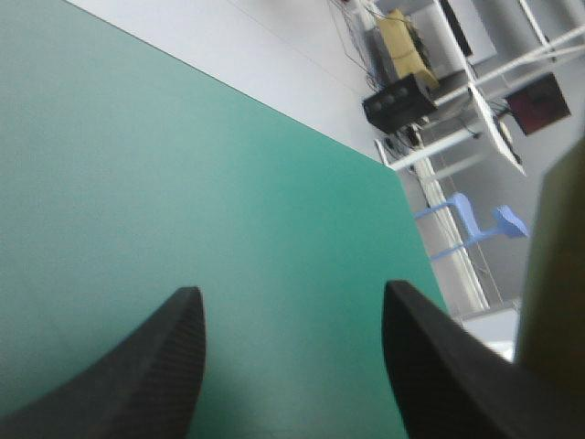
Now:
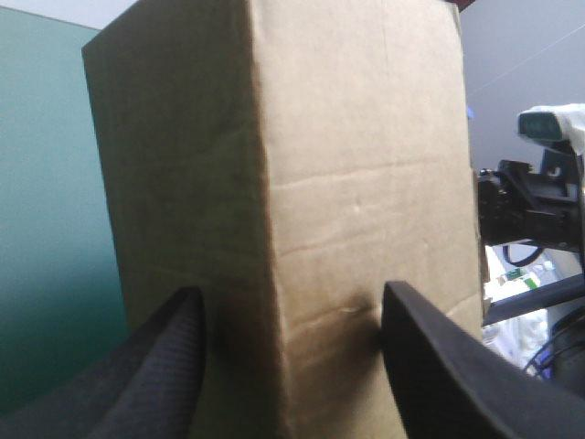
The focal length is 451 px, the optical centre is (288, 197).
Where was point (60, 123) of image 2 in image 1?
[241, 174]
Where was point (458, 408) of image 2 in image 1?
on the gripper
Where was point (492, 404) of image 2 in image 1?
on the gripper
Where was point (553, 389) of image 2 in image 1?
on the gripper
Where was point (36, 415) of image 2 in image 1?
on the gripper
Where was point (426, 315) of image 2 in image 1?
on the gripper
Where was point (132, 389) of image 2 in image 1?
on the gripper
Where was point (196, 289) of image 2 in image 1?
on the gripper
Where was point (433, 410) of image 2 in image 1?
on the gripper
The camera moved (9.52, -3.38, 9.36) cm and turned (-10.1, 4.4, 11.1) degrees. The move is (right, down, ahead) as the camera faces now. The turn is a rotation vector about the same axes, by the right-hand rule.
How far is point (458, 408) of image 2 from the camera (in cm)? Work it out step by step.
In image 1: it moves with the camera, so can't triangulate
Depth ~ 7.1 cm
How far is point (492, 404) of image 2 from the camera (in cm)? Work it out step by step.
In image 1: it moves with the camera, so can't triangulate
Depth ~ 6.5 cm
